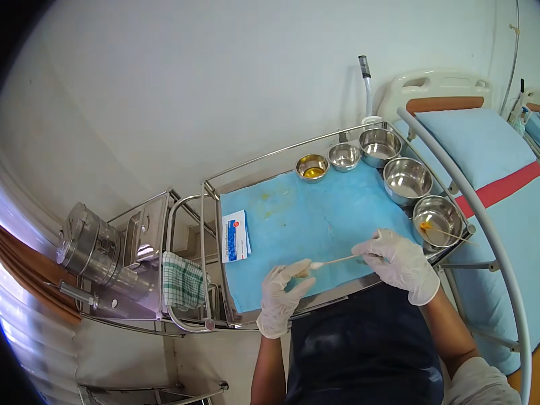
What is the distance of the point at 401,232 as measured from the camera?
0.371 m

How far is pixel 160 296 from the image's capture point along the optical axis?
43.4 cm

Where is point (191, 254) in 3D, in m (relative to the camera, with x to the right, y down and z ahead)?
(-0.624, 0.403, 1.507)

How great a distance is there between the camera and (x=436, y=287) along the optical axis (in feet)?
0.702

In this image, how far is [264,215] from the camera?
1.672ft

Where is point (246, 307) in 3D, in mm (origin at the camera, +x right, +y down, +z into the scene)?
(-56, 219, 396)

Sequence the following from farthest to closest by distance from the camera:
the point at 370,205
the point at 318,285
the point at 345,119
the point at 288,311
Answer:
the point at 345,119 > the point at 370,205 > the point at 318,285 > the point at 288,311

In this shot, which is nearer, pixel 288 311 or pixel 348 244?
pixel 288 311

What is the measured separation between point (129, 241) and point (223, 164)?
689 mm

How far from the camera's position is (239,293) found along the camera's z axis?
1.369 feet

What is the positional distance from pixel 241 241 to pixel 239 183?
214 mm

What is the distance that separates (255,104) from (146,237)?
82.6 centimetres

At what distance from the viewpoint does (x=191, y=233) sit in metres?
1.500

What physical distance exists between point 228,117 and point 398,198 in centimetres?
97.1

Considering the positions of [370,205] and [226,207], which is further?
[226,207]

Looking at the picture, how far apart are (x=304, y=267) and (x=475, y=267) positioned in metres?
0.516

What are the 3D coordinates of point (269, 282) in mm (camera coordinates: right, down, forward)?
(-3, 137, 336)

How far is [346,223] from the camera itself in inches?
16.86

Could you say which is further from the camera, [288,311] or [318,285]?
[318,285]

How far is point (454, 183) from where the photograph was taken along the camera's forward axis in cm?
37.6

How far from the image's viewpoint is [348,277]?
363 mm

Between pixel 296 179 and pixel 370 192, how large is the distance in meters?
0.196

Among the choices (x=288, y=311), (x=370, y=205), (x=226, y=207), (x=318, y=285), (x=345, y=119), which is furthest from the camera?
(x=345, y=119)
